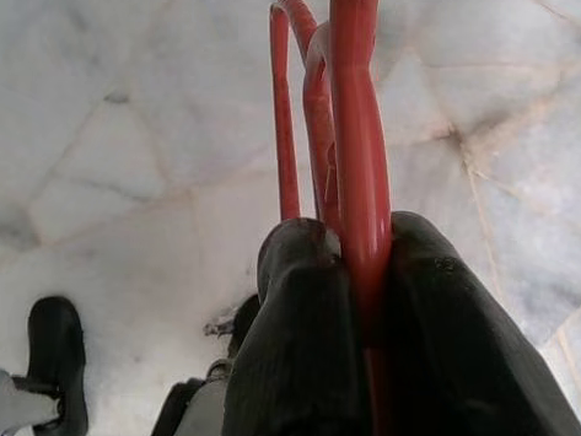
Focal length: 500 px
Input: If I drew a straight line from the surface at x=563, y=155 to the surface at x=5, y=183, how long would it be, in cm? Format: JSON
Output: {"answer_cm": 75.0}
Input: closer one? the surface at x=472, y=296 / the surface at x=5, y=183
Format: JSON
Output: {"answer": "surface at x=472, y=296"}
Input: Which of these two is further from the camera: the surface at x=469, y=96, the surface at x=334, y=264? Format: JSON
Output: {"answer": "surface at x=469, y=96"}
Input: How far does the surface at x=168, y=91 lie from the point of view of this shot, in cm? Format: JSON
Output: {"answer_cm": 67.2}
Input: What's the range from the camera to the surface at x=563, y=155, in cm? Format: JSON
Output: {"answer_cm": 65.1}
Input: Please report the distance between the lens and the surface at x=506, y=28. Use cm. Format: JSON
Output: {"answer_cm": 66.2}
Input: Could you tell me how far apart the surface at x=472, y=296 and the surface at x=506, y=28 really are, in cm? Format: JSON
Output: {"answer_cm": 70.4}
